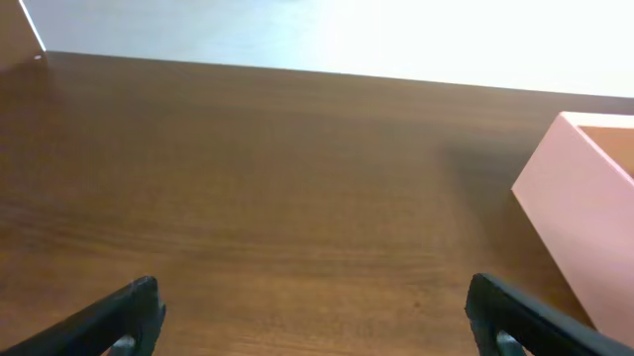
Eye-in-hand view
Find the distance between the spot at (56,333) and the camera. Estimated at 6.2 cm.
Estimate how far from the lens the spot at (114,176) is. Looks like 36.2 cm.
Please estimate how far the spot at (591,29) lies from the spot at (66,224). ~77.5 cm
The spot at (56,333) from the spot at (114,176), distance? Close to 35.1 cm.
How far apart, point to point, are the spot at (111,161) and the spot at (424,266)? About 36.9 cm.
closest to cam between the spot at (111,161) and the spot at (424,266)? That's the spot at (424,266).
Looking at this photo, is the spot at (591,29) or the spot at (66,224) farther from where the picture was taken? The spot at (591,29) is the farther one.
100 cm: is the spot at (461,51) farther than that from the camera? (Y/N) N
